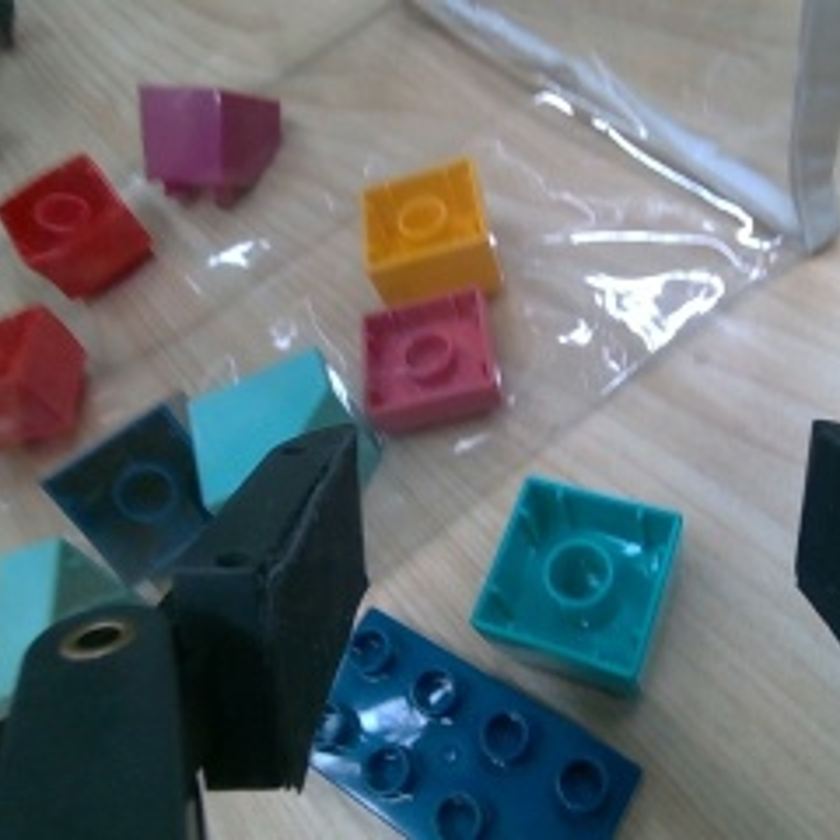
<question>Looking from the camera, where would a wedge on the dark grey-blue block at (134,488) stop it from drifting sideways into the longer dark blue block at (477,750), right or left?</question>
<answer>right</answer>
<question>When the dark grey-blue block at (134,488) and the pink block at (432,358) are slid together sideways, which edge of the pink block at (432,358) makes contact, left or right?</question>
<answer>left</answer>
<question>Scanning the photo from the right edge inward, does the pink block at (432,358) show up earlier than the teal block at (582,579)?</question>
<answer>no</answer>
